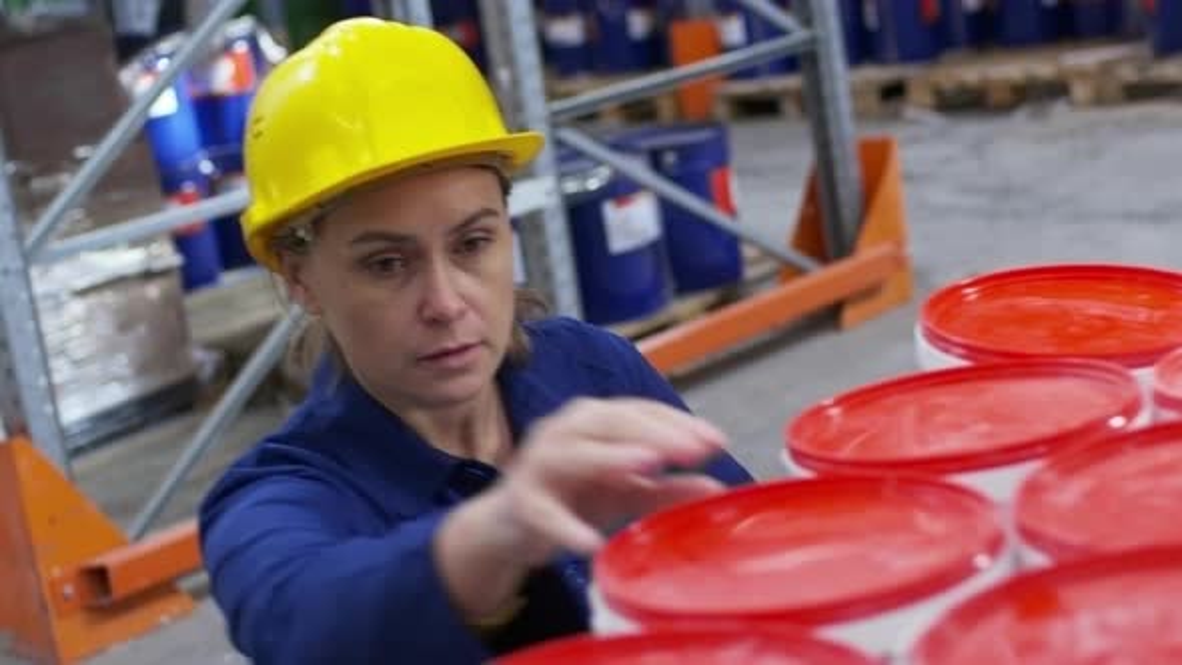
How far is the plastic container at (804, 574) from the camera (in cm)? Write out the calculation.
Edges: (593, 568), (1011, 568)
True size ≈ 30.6 cm
Apparent size = 1011 − 593 = 418 px
Focal length ≈ 1700 px
Depth = focal length × true size / apparent size = 1700 × 30.6 / 418 = 124.4 cm
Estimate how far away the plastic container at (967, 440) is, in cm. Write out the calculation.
Edges: (784, 442), (1147, 422)
True size ≈ 32.2 cm
Apparent size = √((1147 − 784)² + (442 − 422)²) = 364 px
Depth = focal length × true size / apparent size = 1700 × 32.2 / 364 = 150.4 cm
